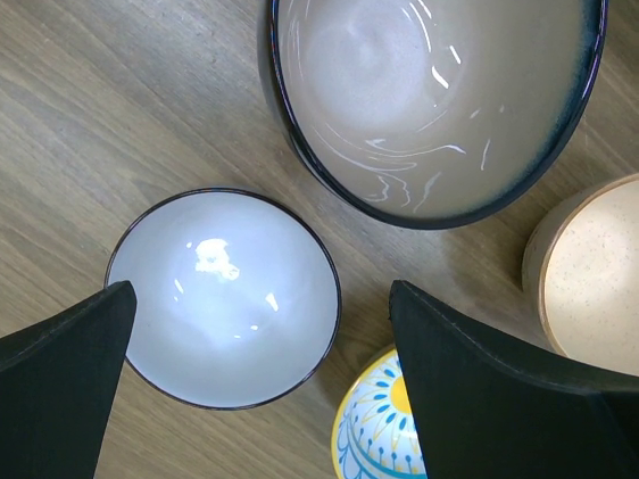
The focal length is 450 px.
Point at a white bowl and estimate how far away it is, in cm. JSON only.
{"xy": [233, 279], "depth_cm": 27.5}
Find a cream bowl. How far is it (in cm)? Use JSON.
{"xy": [582, 253], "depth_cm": 26.9}
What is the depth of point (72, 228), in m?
0.269
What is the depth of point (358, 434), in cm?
27.4
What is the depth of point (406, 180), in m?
0.154
